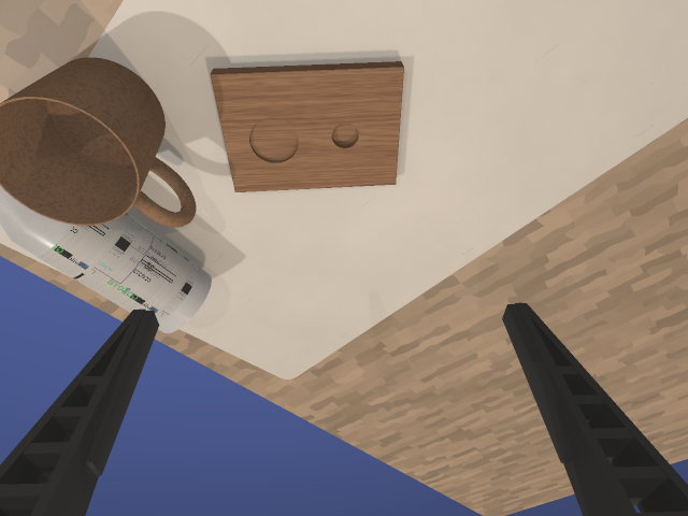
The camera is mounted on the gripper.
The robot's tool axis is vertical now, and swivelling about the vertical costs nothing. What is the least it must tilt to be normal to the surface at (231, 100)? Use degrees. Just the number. 0
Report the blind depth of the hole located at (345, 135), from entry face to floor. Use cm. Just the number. 0.5
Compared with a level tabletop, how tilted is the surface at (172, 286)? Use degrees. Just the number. 52
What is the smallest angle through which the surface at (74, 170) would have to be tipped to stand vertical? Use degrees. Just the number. 3
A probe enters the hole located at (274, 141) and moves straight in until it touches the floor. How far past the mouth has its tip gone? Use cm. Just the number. 0.3
